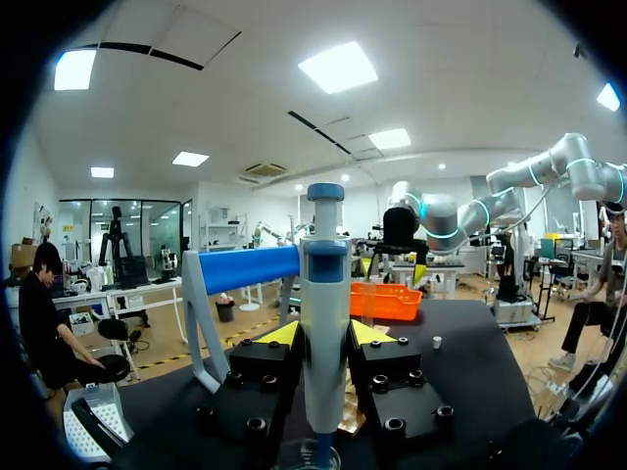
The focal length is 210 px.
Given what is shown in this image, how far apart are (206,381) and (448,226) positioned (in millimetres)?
682

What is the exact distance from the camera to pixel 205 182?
14.130 ft

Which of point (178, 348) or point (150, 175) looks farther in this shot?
point (150, 175)

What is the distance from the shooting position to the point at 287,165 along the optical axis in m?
4.167

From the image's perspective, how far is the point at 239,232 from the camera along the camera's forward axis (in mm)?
5089

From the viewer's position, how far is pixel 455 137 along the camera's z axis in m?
2.641

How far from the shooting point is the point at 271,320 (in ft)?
8.336

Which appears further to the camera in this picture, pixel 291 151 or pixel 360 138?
pixel 291 151

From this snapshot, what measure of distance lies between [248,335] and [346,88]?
2.933 metres

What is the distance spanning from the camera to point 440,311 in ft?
2.125

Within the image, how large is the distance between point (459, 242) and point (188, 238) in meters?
5.950

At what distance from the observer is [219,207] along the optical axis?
14.516 ft

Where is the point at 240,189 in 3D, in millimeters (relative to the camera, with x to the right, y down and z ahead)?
(-2252, -1520, 5212)

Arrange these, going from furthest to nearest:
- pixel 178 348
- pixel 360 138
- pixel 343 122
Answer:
pixel 360 138 > pixel 343 122 > pixel 178 348

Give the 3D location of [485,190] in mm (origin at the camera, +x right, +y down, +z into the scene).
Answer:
(4185, -1416, 4029)

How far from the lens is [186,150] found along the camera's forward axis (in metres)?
2.639

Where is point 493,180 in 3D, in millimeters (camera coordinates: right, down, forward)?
(657, -250, 575)

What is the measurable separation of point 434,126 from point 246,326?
12.583 feet

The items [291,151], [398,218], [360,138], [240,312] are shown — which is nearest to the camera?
[398,218]

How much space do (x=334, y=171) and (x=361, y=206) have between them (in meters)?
1.597

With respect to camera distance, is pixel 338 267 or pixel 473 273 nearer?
pixel 338 267

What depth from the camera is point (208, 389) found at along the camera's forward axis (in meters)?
0.283

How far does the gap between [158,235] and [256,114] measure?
4414 millimetres
